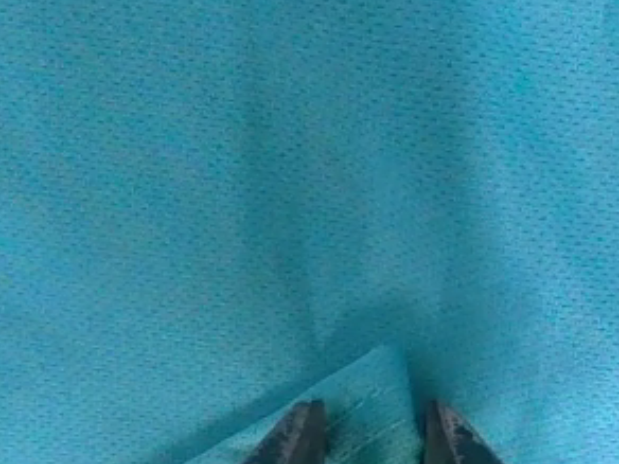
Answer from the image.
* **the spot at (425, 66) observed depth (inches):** 5.2
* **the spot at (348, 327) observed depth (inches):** 5.7
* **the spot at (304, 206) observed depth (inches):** 5.6
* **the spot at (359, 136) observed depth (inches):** 5.4
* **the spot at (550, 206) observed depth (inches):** 5.4
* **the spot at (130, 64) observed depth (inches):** 5.5
